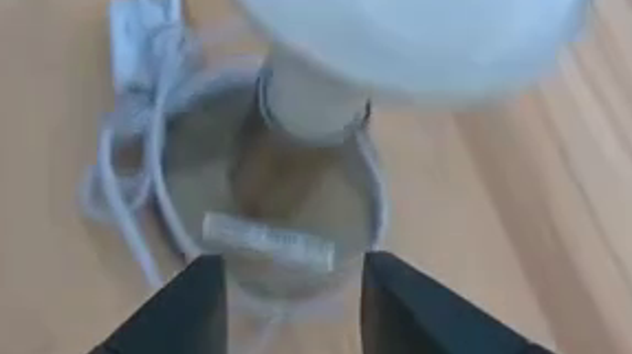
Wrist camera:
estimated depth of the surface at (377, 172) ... 30 cm.
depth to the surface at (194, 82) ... 27 cm.
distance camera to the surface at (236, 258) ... 28 cm.
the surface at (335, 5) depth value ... 15 cm.
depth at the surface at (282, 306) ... 28 cm.
